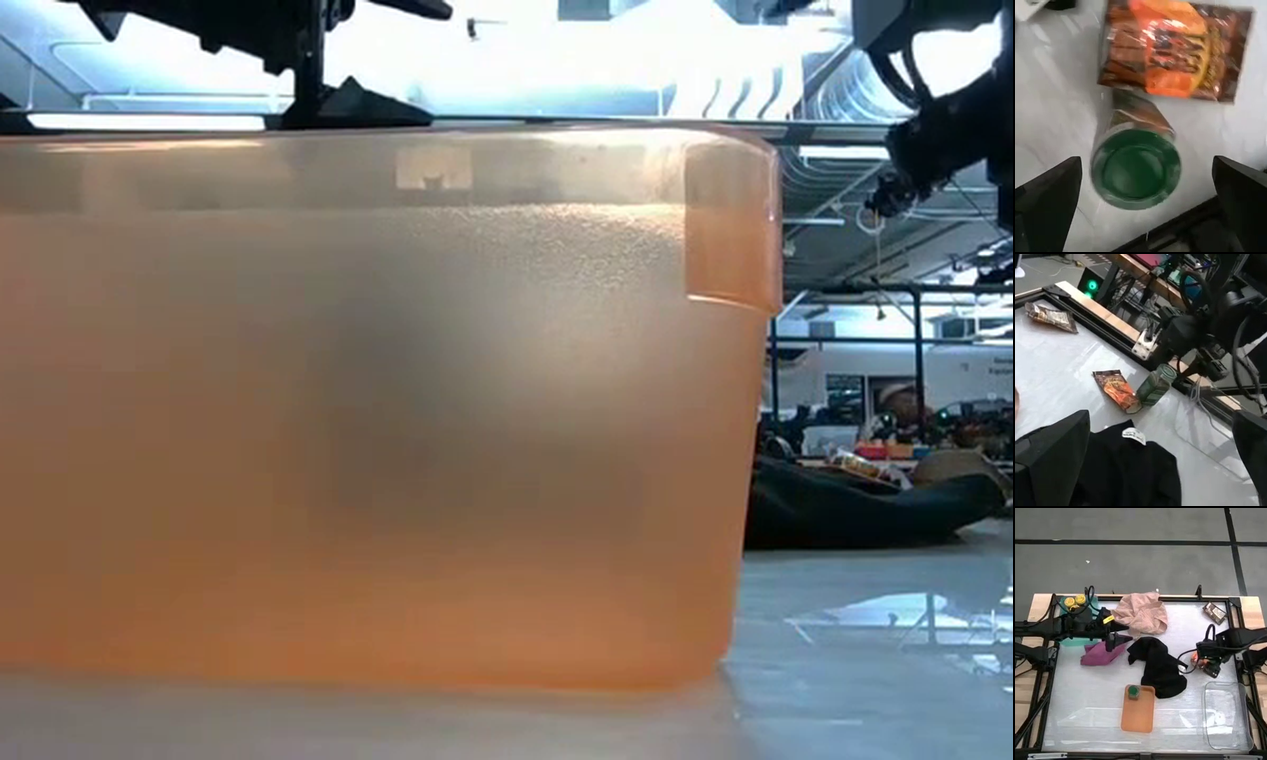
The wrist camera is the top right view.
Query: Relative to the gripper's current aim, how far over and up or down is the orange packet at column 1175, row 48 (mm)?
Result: Go 28 millimeters to the right and 50 millimeters up.
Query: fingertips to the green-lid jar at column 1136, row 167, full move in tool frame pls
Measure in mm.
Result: Estimate: 6 millimeters to the left, 2 millimeters down and 2 millimeters forward.
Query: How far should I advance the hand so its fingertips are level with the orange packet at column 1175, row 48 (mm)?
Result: That'd be 100 millimeters.
